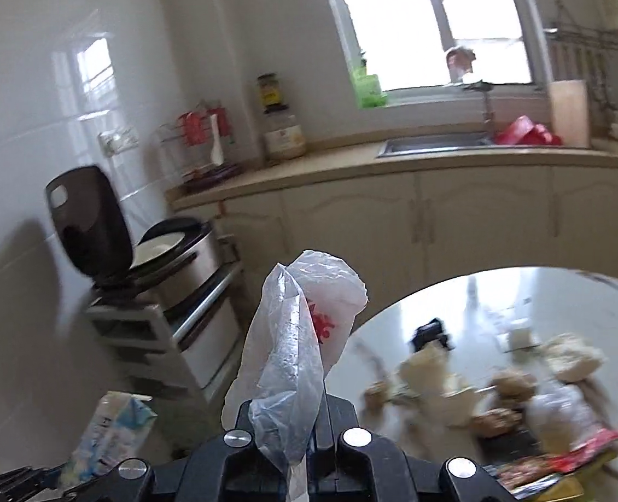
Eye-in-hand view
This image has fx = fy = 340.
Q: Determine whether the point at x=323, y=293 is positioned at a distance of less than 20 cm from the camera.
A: Yes.
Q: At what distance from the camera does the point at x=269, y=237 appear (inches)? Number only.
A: 44.0
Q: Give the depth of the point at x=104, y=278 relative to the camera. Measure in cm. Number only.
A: 69.1
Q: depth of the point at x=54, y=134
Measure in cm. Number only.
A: 71.4
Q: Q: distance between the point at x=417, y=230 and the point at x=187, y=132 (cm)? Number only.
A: 85.6
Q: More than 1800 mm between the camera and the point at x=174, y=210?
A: No.
